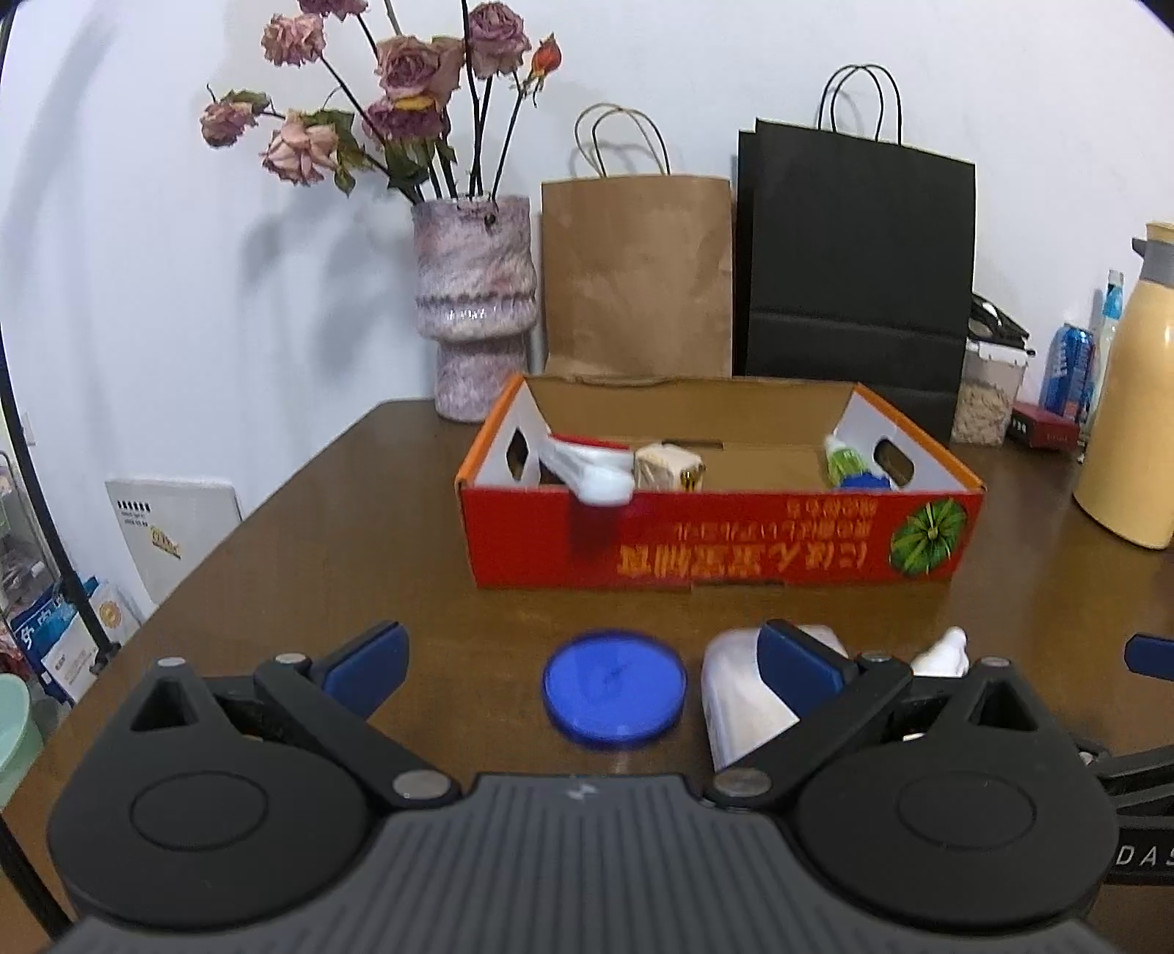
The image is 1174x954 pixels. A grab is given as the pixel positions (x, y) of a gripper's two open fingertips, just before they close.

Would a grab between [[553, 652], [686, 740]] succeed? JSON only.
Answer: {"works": true}

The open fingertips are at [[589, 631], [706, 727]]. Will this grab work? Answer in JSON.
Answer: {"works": true}

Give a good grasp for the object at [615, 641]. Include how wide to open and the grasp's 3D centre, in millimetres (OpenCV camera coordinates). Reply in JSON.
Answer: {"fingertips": [[522, 690], [706, 695]], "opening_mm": 90, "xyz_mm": [14, 99, 251]}

